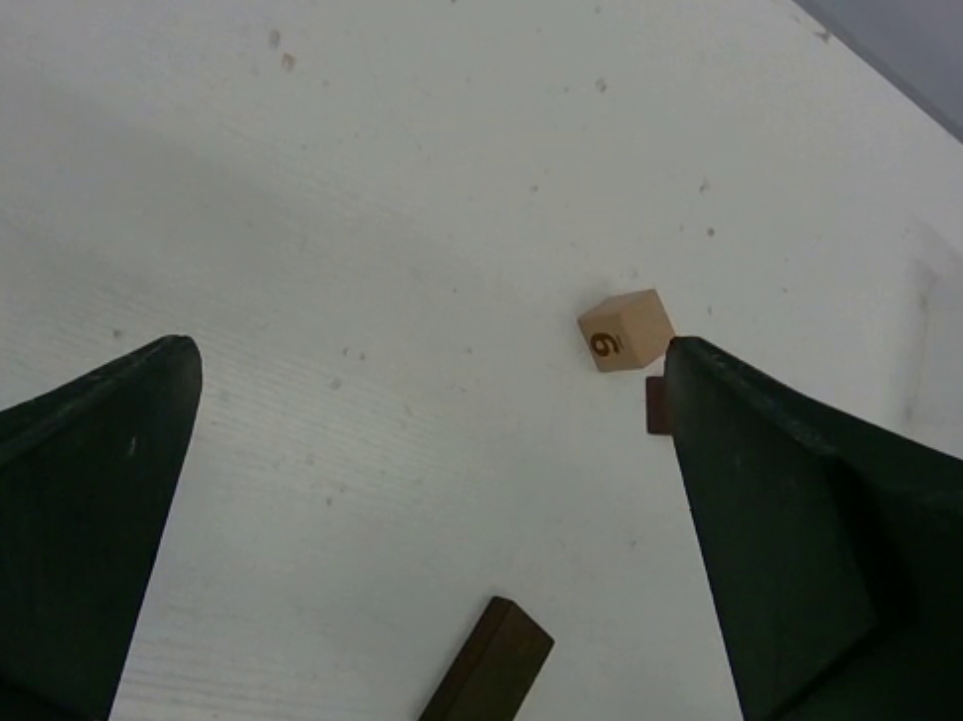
Query: If you start at the tan cube at (627, 331) and move toward the dark brown block at (486, 684) in the picture, do you go down or up?
Result: down
Query: If we want the gripper closer to the tan cube at (627, 331), do we nudge it right or left?
Result: right
Query: For avoiding the dark brown block at (486, 684), which lateral direction is correct for the gripper?
Result: left
Query: After the gripper moves 10 inches in its pointing direction, are the fingertips beyond the point level with the tan cube at (627, 331)? True or false?
Result: True
